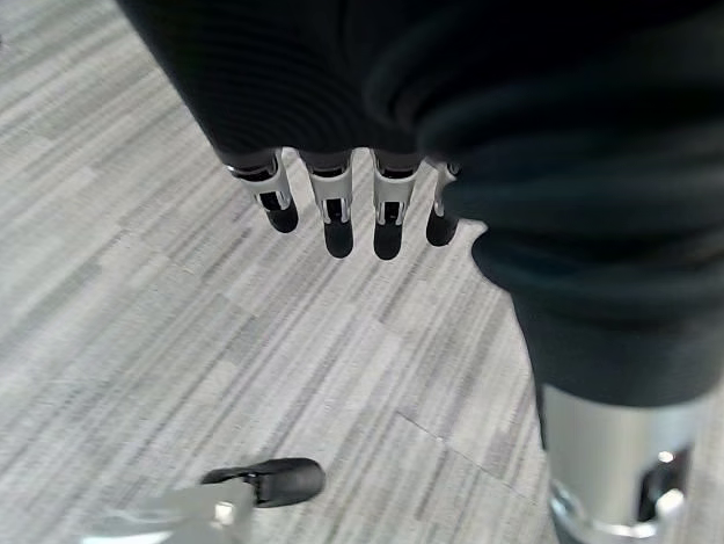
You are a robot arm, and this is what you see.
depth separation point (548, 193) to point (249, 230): 61.7 centimeters
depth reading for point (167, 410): 53.8 centimeters
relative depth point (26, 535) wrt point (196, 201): -22.4 centimeters
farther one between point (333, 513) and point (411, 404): point (411, 404)
